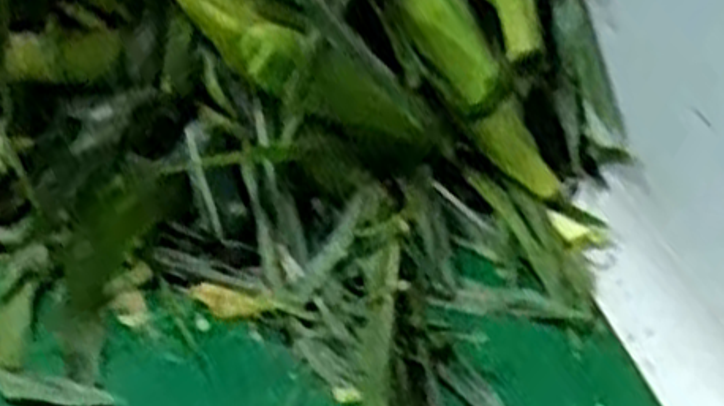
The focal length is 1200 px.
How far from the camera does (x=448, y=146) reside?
3.301 feet

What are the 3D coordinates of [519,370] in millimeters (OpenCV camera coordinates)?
(104, 110, 788)

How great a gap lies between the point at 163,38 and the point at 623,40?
0.41 m

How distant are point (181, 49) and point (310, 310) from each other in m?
0.31

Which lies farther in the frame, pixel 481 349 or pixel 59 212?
pixel 59 212

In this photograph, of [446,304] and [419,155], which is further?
[419,155]

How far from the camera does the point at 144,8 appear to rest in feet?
3.36

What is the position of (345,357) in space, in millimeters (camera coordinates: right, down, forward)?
(-11, 104, 800)

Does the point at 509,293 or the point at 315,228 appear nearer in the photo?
the point at 509,293

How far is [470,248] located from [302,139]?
160 millimetres

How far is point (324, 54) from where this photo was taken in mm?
942

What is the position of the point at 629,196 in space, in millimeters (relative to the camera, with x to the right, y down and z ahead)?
(202, -5, 906)

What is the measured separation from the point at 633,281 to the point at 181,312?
0.33 metres

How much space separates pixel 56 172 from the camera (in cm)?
96.4

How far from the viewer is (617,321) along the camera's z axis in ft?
2.77

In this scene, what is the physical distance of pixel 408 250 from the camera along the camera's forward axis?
0.89m

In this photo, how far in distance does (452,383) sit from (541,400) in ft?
0.19

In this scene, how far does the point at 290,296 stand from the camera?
0.87 metres

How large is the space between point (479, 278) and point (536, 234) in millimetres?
66

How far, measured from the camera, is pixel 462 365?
2.598ft

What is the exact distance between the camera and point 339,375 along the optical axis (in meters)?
0.78
